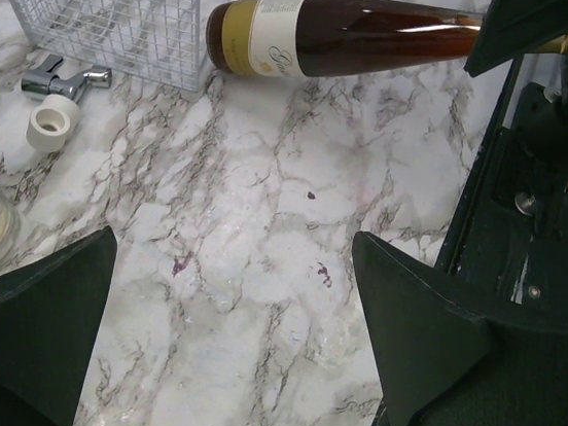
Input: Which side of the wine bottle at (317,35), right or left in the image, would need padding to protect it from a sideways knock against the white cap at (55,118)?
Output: Left.
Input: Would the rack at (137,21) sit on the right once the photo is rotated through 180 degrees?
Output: Yes.
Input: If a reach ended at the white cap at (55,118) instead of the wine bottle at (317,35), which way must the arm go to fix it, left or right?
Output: Right.
